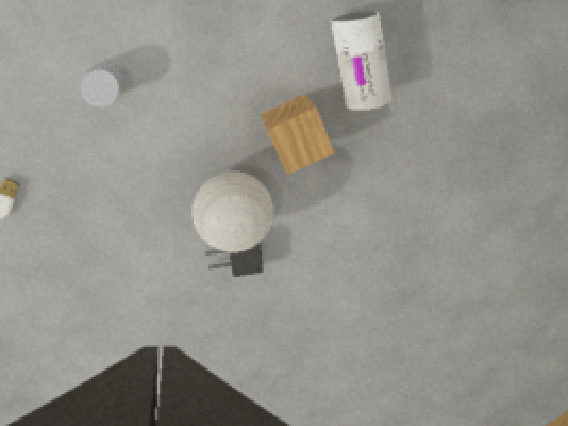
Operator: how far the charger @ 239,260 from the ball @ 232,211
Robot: 7.0 centimetres
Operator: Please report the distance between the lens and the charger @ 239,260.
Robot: 42.9 centimetres
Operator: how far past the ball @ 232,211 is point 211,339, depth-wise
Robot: 11.2 centimetres
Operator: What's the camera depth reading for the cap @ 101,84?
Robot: 34.6 centimetres
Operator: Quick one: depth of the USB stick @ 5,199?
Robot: 38.6 centimetres
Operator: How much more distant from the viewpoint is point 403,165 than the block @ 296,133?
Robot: 6.4 centimetres
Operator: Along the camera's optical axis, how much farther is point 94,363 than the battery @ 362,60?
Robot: 11.7 centimetres
